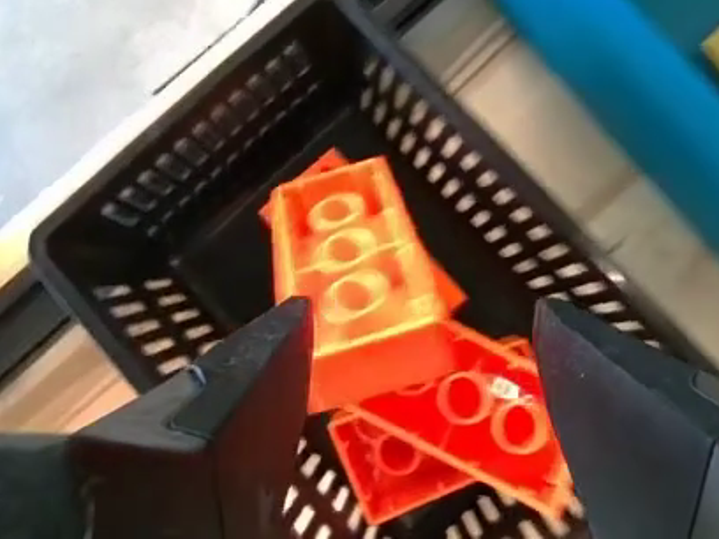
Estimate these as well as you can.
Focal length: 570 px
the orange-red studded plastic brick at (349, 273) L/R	left
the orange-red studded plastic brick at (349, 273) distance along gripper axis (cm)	3.6
